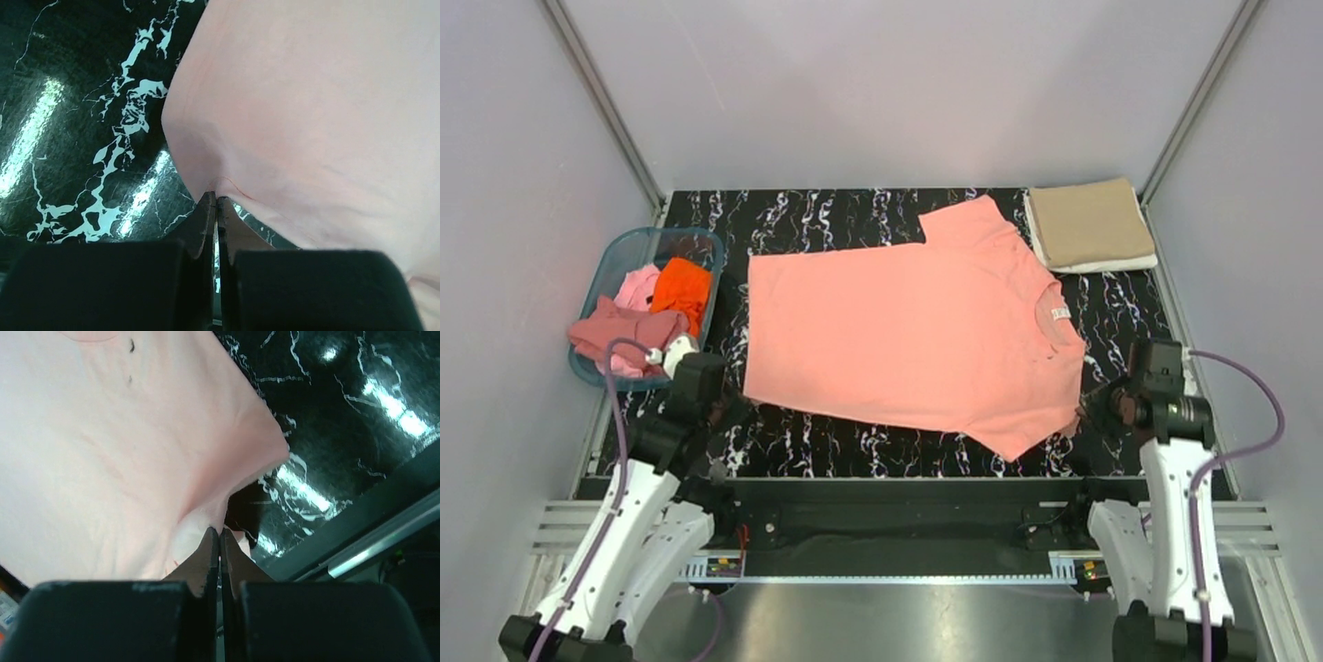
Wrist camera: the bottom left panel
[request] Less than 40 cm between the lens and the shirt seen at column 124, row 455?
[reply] yes
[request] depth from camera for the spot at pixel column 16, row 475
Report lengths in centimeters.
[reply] 40.9 cm
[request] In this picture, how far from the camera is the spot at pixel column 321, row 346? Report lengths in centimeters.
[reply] 18.6 cm
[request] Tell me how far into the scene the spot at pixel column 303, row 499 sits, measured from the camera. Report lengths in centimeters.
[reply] 24.9 cm
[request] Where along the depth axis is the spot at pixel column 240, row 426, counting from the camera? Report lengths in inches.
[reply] 9.3 in
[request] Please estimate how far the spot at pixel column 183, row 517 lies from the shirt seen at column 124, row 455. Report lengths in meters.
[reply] 0.097 m
